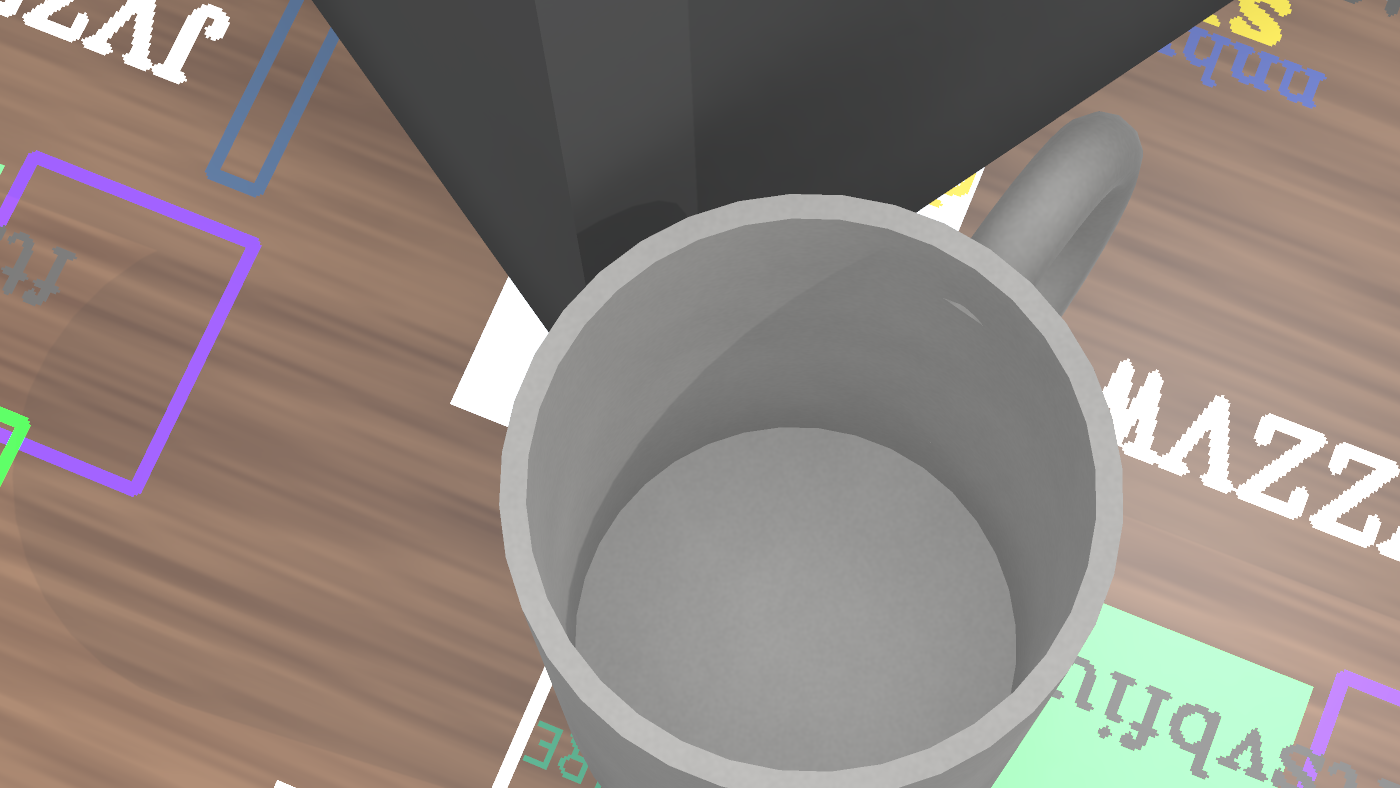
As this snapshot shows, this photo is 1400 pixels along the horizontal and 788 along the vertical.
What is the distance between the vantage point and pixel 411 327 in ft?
1.316

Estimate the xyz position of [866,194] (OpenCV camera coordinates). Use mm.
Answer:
(24, -28, 380)

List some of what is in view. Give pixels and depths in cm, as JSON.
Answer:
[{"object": "mug", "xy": [824, 485], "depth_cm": 38.9}]

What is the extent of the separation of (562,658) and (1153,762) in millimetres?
123

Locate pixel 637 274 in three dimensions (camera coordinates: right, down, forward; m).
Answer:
(-0.007, -0.014, 0.303)

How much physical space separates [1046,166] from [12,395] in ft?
0.549

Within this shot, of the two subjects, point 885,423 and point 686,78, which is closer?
point 686,78

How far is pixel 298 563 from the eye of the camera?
39.1cm

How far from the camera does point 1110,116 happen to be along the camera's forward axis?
33.1 centimetres

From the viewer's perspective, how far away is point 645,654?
1.255 ft

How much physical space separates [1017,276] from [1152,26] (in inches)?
4.27

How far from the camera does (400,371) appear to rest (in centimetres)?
39.9

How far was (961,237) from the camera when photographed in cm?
30.4

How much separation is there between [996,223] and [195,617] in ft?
0.462

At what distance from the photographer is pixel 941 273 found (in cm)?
31.1

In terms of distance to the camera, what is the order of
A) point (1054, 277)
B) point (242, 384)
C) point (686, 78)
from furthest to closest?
point (242, 384), point (1054, 277), point (686, 78)

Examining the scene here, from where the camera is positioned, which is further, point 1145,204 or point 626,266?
point 1145,204

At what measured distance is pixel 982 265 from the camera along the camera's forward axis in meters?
0.303
